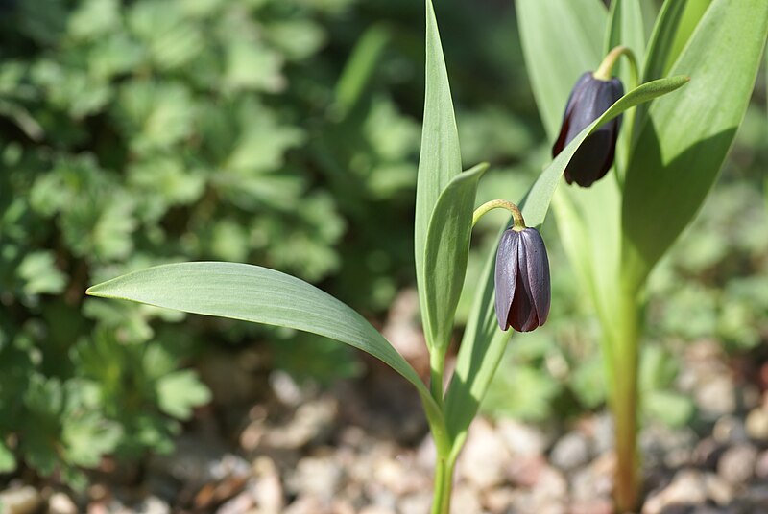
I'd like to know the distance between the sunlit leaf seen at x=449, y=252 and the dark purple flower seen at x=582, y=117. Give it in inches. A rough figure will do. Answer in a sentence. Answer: Going straight from the sunlit leaf seen at x=449, y=252 to the dark purple flower seen at x=582, y=117 covers 2 inches.
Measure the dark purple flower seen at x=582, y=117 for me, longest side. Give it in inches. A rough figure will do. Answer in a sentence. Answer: The real-world length of the dark purple flower seen at x=582, y=117 comes to approximately 1 inch.
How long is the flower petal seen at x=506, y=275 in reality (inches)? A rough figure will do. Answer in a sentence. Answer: The true length of the flower petal seen at x=506, y=275, not its pixel size, is 1 inch.
